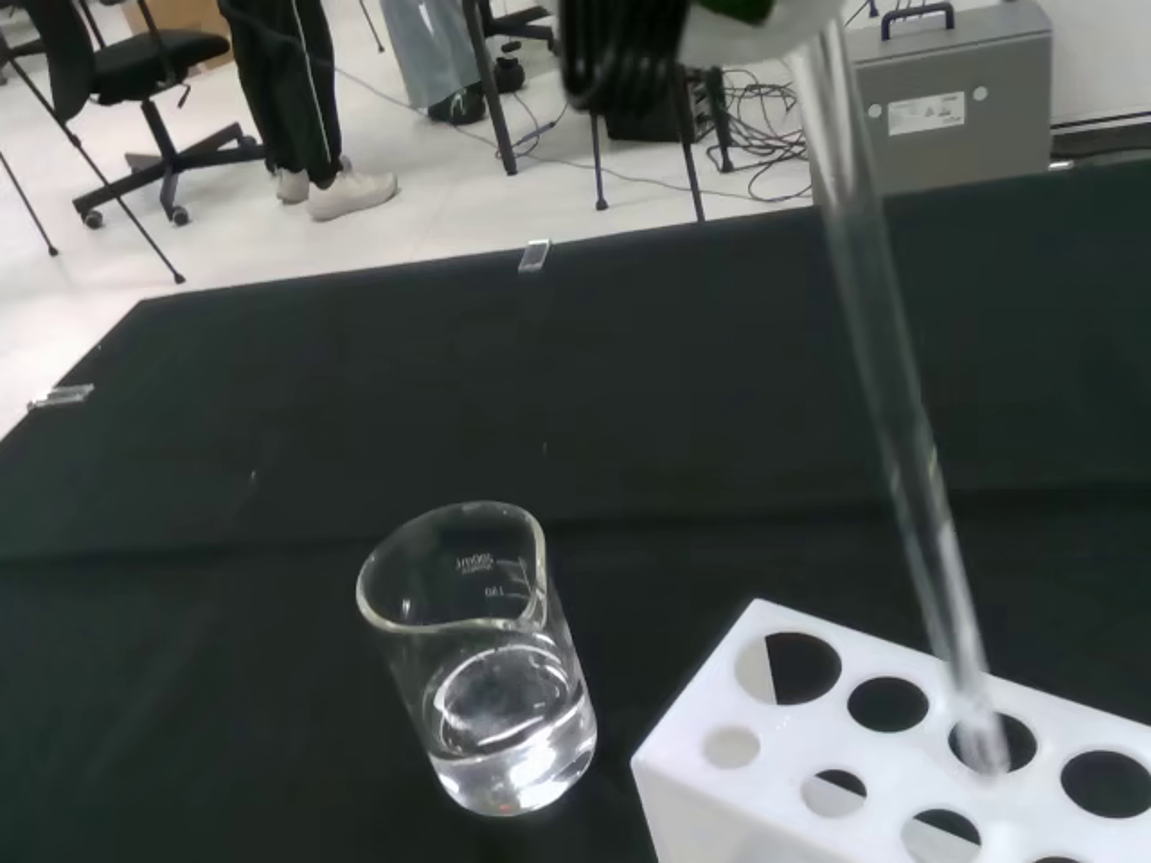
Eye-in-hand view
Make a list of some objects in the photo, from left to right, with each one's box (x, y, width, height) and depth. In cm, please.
black office chair: [22, 0, 242, 228], 298.1 cm
white shoe: [277, 155, 75, 50], 324.0 cm
white shoe: [308, 171, 89, 50], 318.2 cm
glass beaker: [356, 502, 241, 314], 42.5 cm
white test tube rack: [631, 601, 520, 262], 30.0 cm
gray metal case: [847, 0, 205, 194], 200.3 cm

